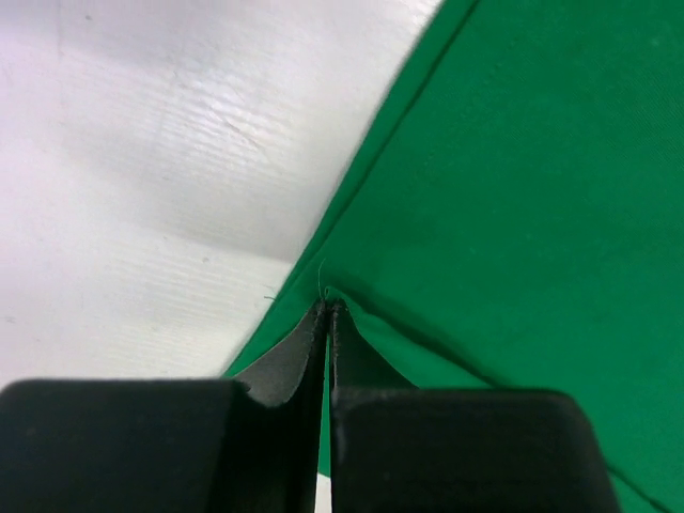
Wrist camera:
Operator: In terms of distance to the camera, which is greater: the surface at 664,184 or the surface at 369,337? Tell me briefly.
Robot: the surface at 369,337
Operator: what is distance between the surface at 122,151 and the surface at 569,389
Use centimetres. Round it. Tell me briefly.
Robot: Close to 21 cm.
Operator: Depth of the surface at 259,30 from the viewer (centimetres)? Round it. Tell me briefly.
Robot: Roughly 12 cm from the viewpoint.
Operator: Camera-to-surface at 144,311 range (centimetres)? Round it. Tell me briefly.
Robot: 18 cm, roughly.
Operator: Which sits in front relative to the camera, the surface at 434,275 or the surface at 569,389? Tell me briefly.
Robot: Closer: the surface at 434,275
